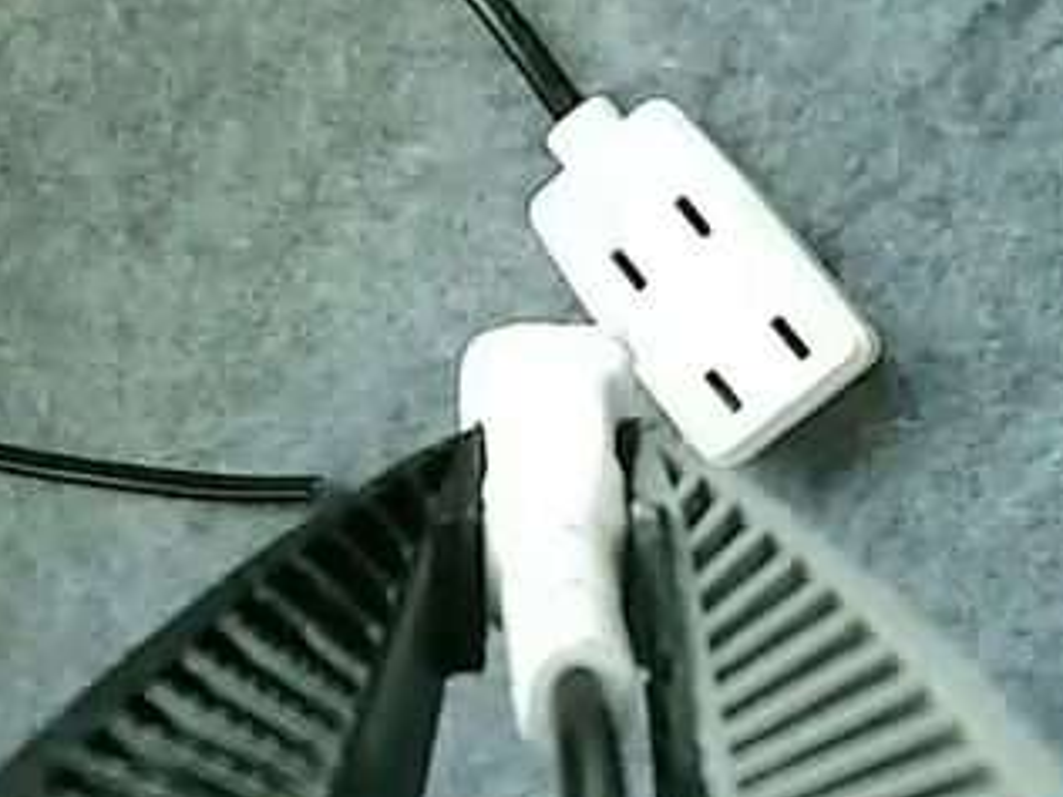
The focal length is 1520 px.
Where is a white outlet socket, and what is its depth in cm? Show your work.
Location: (698, 284)
Opposite edges: (570, 122), (805, 416)
Apparent span = √((805 − 570)² + (416 − 122)²) = 376 px
Physical span ≈ 5.5 cm
Depth = focal length × physical span ÷ apparent span = 1520 × 5.5 ÷ 376 = 22.2 cm
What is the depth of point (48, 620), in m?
0.273
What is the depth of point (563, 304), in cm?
24.0
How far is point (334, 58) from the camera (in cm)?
25.1
